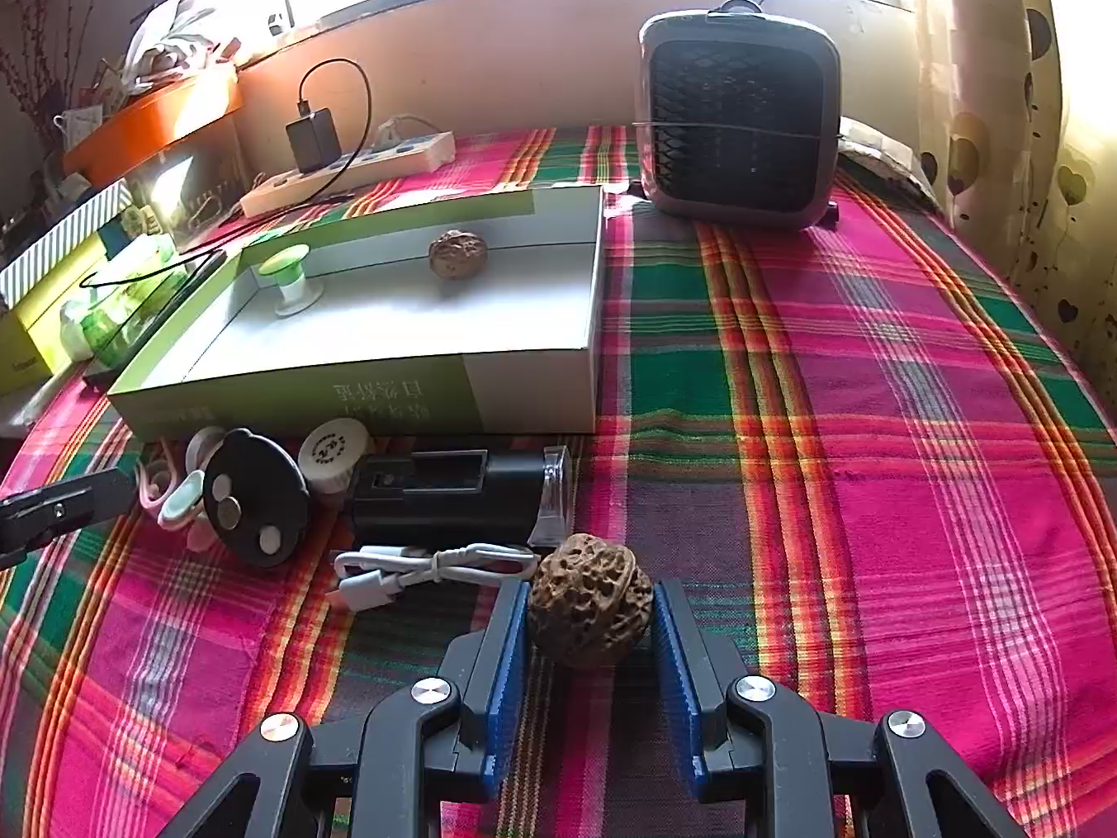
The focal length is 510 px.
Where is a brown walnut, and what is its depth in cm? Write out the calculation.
Position in the image: (590, 599)
Opposite edges: (544, 653), (632, 553)
Span in pixels = √((632 − 544)² + (653 − 553)²) = 133 px
Physical span ≈ 3.0 cm
Depth = focal length × physical span ÷ span in pixels = 510 × 3.0 ÷ 133 = 11.5 cm
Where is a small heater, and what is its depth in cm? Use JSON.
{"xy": [739, 119], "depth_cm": 21.7}
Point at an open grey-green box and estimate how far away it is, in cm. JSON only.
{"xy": [458, 400], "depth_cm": 16.0}
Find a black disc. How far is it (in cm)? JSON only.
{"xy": [256, 496], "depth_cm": 14.0}
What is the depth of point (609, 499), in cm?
15.3
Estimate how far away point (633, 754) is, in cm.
10.6
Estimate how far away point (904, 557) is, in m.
0.13
